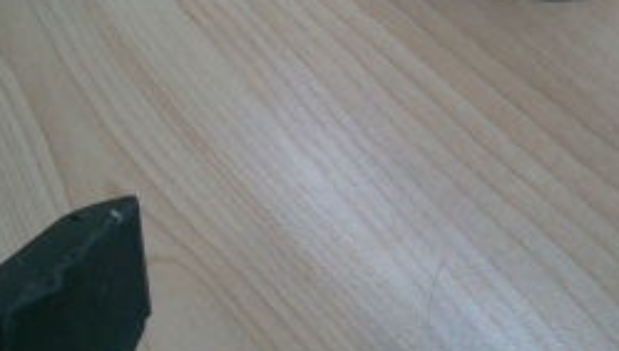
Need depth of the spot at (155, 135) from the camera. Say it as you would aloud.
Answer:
seven inches
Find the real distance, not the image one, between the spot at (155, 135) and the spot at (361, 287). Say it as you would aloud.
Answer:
three inches
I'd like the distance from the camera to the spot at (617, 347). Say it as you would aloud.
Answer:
five inches
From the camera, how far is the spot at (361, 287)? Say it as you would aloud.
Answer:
six inches
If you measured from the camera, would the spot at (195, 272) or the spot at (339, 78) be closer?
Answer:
the spot at (195, 272)
